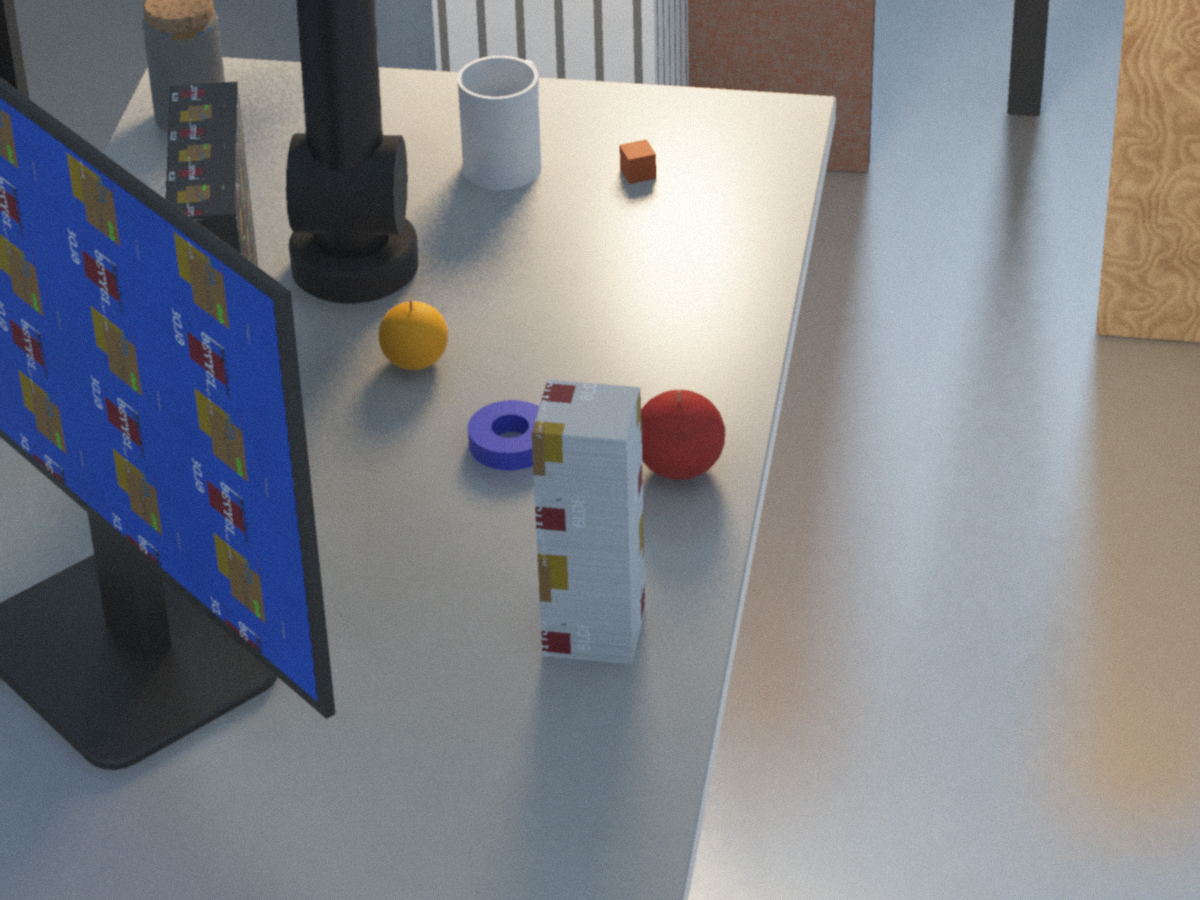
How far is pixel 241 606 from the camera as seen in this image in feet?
7.274

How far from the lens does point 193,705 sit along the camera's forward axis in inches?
94.33

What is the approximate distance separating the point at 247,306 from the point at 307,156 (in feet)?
2.565

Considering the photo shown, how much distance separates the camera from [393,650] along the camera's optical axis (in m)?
2.454

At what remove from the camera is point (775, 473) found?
4.102 meters

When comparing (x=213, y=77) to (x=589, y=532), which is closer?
(x=589, y=532)

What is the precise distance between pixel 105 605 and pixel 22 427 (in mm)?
158

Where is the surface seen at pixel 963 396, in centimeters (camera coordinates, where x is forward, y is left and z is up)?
(422.0, -48.8, 7.2)

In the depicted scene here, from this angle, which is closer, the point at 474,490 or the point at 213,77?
the point at 474,490

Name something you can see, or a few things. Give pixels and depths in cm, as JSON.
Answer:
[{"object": "mug", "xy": [500, 122], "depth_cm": 290.7}, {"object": "cube", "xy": [638, 161], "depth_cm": 294.3}]

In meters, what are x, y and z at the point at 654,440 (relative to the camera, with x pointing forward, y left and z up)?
(2.570, -0.045, 0.008)

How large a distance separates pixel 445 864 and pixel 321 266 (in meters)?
0.717

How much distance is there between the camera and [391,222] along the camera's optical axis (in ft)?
9.097

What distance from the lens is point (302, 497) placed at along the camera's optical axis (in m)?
2.062

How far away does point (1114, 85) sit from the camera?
4818 millimetres

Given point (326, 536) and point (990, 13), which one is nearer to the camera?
point (326, 536)

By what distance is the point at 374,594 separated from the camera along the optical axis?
250.6cm

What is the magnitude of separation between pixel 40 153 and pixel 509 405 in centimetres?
61.9
